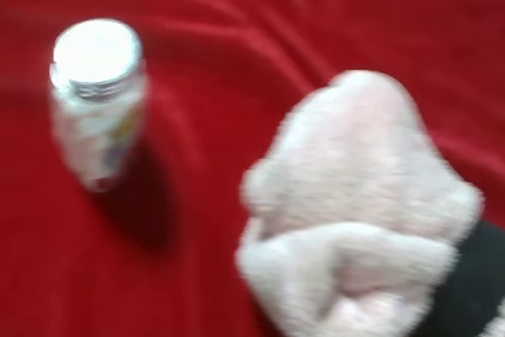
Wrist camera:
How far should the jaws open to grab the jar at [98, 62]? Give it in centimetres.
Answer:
3.8 cm
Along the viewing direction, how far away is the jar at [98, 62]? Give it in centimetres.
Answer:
31.5 cm
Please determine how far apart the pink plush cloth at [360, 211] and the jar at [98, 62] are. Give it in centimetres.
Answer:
11.5 cm
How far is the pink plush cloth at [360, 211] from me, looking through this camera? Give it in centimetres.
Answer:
30.9 cm
